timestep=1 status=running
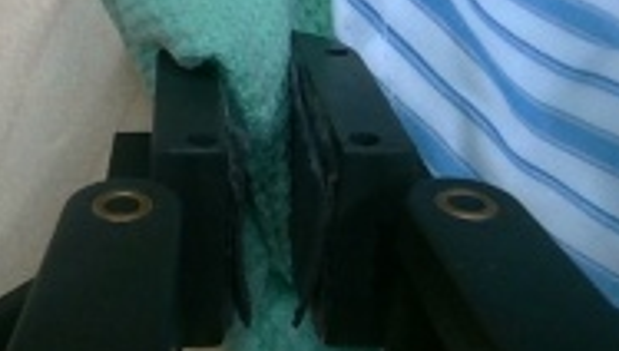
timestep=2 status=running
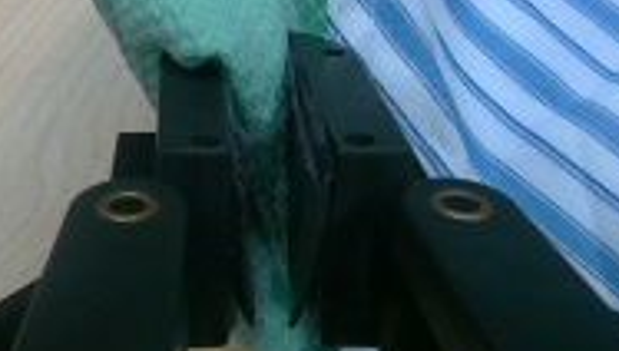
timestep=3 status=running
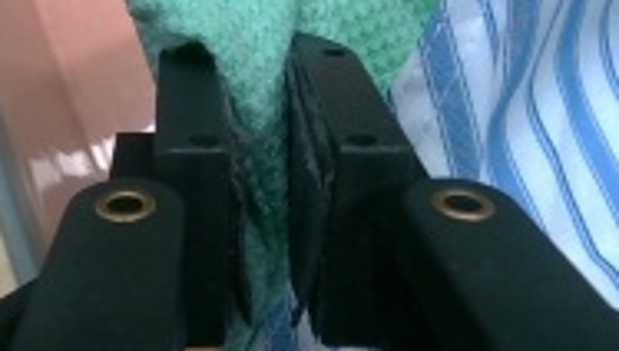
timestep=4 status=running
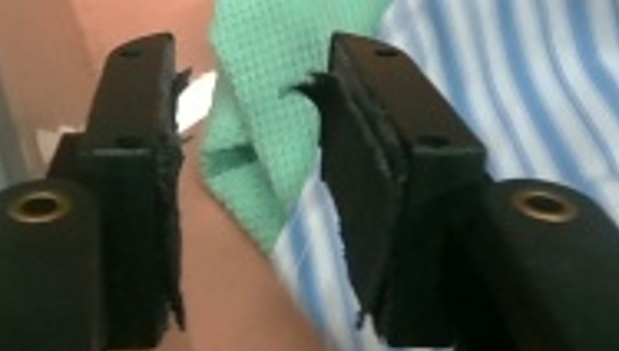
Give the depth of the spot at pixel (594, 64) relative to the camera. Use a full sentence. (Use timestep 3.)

The photo places the spot at pixel (594, 64) at a depth of 0.133 m.

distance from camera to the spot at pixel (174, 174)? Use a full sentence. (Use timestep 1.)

Looking through the camera, the spot at pixel (174, 174) is about 0.078 m away.

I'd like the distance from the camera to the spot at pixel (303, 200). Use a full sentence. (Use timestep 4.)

From where the picture was taken, the spot at pixel (303, 200) is about 0.175 m away.

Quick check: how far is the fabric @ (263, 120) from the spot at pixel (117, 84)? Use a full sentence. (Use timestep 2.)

The fabric @ (263, 120) and the spot at pixel (117, 84) are 0.118 m apart.

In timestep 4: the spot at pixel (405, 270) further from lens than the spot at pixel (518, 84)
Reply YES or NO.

NO.

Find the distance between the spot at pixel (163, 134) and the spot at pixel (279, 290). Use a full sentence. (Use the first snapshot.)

Taking depth into account, the spot at pixel (163, 134) and the spot at pixel (279, 290) are 0.028 m apart.

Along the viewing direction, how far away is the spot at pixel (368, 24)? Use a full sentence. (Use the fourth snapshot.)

The spot at pixel (368, 24) has a depth from the camera of 0.184 m.

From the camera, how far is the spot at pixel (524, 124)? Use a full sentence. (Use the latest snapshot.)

In camera coordinates, the spot at pixel (524, 124) has a depth of 0.171 m.

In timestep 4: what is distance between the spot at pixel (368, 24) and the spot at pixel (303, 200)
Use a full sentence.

Taking depth into account, the spot at pixel (368, 24) and the spot at pixel (303, 200) are 0.048 m apart.

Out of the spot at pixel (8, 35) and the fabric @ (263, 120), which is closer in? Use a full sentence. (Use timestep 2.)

Of the two, the spot at pixel (8, 35) and the fabric @ (263, 120), the one nearest the camera is the fabric @ (263, 120).

